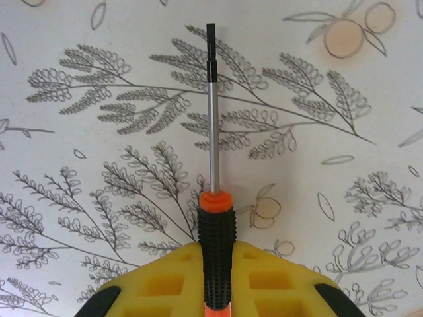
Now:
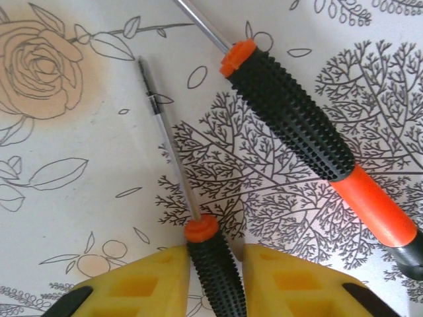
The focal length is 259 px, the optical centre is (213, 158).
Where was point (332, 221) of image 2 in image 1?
out of view
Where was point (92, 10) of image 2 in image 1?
out of view
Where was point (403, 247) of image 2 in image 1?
out of view
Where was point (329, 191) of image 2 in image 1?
out of view
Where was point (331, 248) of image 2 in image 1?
out of view
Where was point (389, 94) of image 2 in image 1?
out of view
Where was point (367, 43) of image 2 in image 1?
out of view
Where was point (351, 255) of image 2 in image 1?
out of view
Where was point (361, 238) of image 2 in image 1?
out of view
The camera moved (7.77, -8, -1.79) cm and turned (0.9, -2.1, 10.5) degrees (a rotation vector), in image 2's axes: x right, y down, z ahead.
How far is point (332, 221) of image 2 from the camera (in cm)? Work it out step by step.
In image 1: out of view, so can't triangulate
Depth by eye ≈ 9.1 cm
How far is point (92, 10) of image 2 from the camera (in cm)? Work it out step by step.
In image 1: out of view, so can't triangulate
Depth by eye ≈ 6.6 cm
